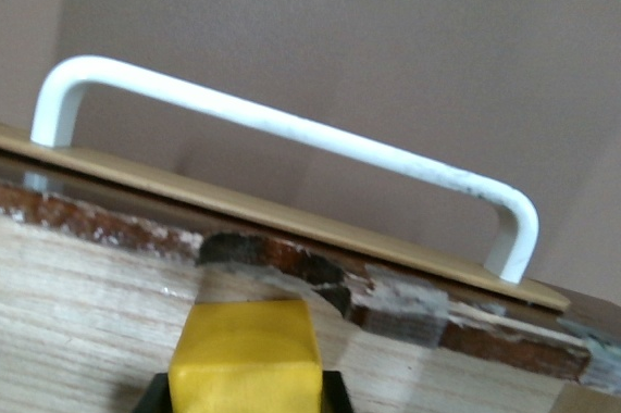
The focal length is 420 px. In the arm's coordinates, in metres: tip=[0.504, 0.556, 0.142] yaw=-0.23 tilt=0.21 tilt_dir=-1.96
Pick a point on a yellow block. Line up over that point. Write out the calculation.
Yellow block: pixel (245, 393)
Spot straight below the gripper: (247, 390)
Offset right in the image ≈ 0.002 m
Offset up in the image ≈ 0.019 m
Image right, in the arm's axes = (cos(yaw), sin(yaw)) = (cos(-0.23), sin(-0.23)) = (0.974, -0.228)
Image up, in the arm's axes = (-sin(yaw), cos(yaw)) = (0.228, 0.974)
Move = offset right · image right + offset up · image up = 0.002 · (0.974, -0.228) + 0.019 · (0.228, 0.974) = (0.006, 0.018) m
Goal = tip + move = (0.504, 0.556) + (0.006, 0.018) = (0.510, 0.574) m
Distance to move = √(0.006² + 0.018²) = 0.019 m
Already lined up (within 0.02 m)? 0.019 < 0.02, so yes
